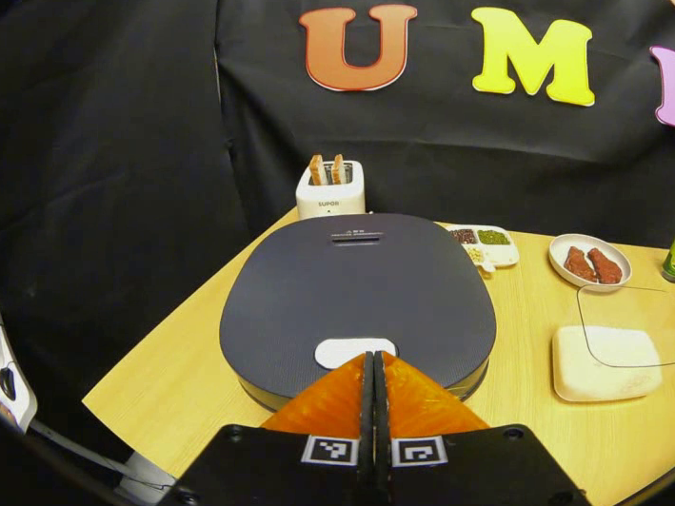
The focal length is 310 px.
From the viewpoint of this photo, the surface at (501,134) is 612 mm away.
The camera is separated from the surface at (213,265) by 952 mm.
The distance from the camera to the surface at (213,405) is 315 mm.
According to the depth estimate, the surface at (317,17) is 560 mm from the camera.
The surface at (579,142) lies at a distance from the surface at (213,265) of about 1155 mm.
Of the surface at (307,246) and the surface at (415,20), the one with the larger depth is the surface at (415,20).
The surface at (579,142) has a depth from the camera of 535 mm.
